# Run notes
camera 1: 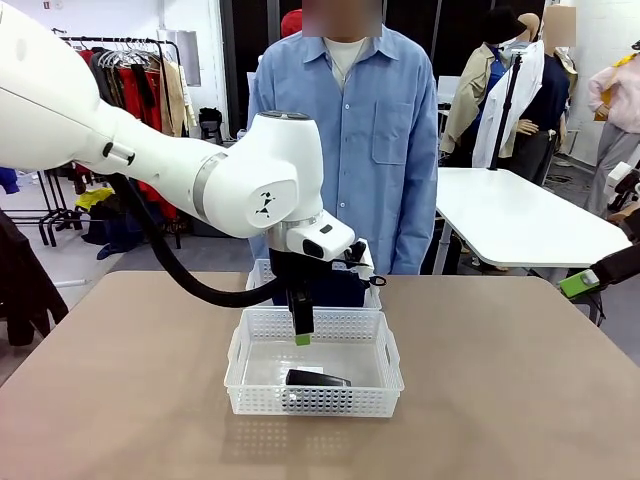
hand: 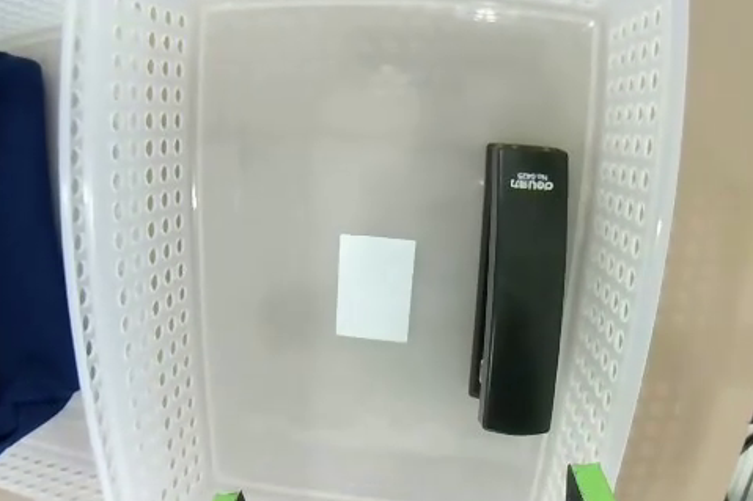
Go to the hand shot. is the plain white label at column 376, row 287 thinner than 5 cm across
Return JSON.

{"estimate": true}

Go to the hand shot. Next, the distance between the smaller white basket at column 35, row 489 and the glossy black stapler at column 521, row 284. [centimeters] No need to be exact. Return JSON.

{"estimate_cm": 30}

